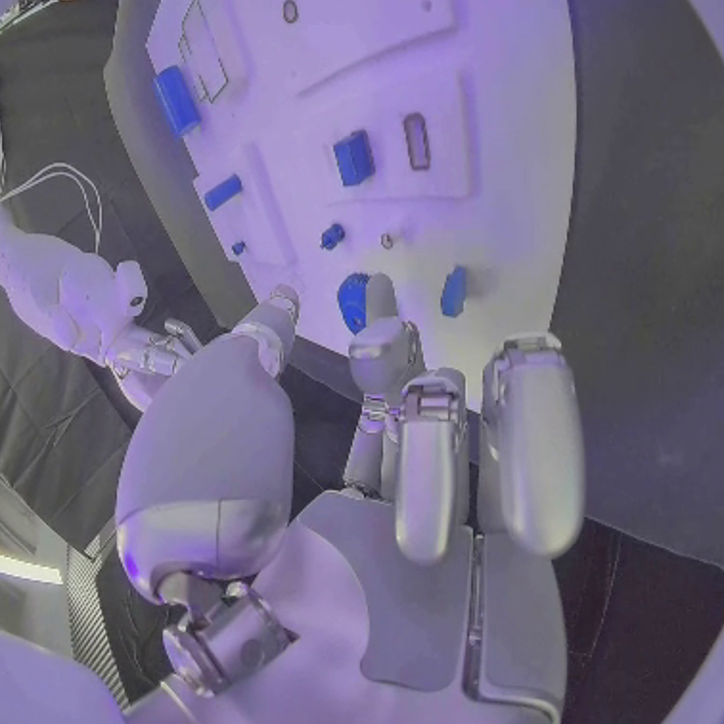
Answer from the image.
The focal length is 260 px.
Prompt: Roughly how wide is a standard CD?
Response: A standard CD is about 12 centimetres wide.

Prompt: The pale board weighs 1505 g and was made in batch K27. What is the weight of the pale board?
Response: The pale board weighs 1505 g.

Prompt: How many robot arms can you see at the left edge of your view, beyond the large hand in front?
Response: I can see one robot arm at the left edge.

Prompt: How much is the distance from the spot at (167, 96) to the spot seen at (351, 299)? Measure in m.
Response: around 0.252 metres

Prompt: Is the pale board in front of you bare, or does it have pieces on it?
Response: The board has pieces on it.

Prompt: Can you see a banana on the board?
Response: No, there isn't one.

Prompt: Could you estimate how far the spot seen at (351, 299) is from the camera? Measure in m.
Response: around 0.219 metres

